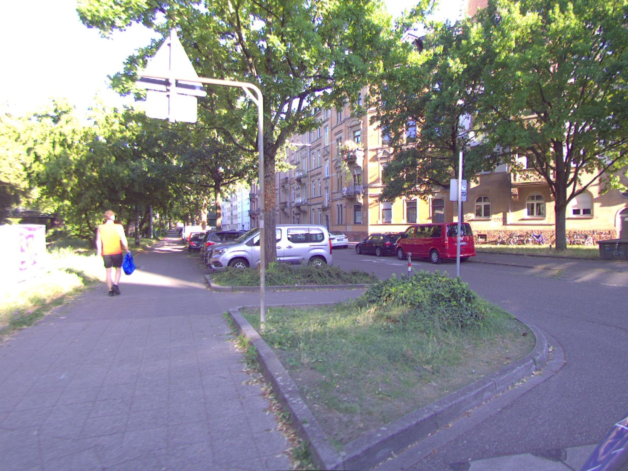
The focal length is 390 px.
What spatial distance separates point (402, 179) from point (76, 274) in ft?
63.6

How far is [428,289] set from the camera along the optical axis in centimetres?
638

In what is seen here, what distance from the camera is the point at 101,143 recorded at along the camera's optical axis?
2191cm

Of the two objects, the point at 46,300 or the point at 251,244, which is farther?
the point at 251,244

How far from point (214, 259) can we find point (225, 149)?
8.78 meters

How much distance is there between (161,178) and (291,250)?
14380 millimetres

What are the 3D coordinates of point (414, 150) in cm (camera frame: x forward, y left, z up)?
(2487, -644, 524)

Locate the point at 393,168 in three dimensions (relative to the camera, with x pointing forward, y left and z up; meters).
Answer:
(27.34, -5.62, 4.55)

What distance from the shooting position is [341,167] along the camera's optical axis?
4292 centimetres

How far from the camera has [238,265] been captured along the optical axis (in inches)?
453

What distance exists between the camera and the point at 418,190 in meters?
31.6

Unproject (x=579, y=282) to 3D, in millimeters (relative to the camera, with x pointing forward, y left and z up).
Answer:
(11136, -7596, -1286)

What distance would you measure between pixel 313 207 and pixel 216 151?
33.2m

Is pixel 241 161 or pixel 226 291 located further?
pixel 241 161

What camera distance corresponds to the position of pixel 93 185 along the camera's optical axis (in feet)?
73.9

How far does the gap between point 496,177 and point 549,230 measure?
5567 mm

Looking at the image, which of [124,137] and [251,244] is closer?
[251,244]

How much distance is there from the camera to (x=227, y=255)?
12.7m

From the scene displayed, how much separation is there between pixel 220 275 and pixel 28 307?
472 centimetres

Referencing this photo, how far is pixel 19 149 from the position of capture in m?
21.4

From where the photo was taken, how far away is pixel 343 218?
42749 mm

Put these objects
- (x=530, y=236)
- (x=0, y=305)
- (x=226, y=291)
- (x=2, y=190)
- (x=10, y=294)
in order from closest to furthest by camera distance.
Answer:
(x=0, y=305)
(x=10, y=294)
(x=226, y=291)
(x=530, y=236)
(x=2, y=190)

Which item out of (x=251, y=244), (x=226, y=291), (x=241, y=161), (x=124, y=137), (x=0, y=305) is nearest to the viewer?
(x=0, y=305)
